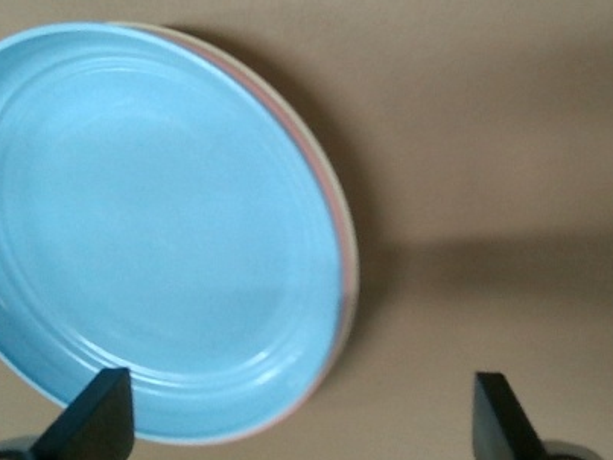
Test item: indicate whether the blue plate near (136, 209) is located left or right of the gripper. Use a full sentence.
In this image, the blue plate near (136, 209) sits on the gripper's left.
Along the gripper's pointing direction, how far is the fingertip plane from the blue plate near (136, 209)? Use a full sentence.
Moving straight along its axis, the tool tip reaches the level of the blue plate near (136, 209) after 4.8 inches.
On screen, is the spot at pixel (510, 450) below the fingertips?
Yes.
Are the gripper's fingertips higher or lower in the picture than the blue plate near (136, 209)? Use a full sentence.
In the picture, the gripper's fingertips appear lower than the blue plate near (136, 209).
